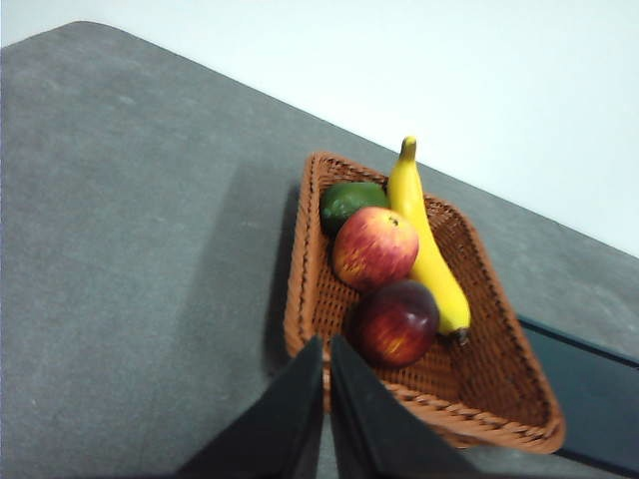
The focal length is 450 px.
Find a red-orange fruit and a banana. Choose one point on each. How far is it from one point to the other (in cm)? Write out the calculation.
Red-orange fruit: pixel (373, 246), depth ≈ 36.1 cm
Banana: pixel (425, 244), depth ≈ 42.6 cm
Difference across the image ≈ 5.5 cm
Depth difference = 42.6 - 36.1 = 6.5 cm
Distance = sqrt(difference across the image^2 + depth difference^2) = sqrt(5.5^2 + 6.5^2) = 8.5 cm
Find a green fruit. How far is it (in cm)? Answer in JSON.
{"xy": [350, 202], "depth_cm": 42.0}
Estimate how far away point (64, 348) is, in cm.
25.6
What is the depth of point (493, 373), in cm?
34.8
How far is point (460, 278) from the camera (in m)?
0.442
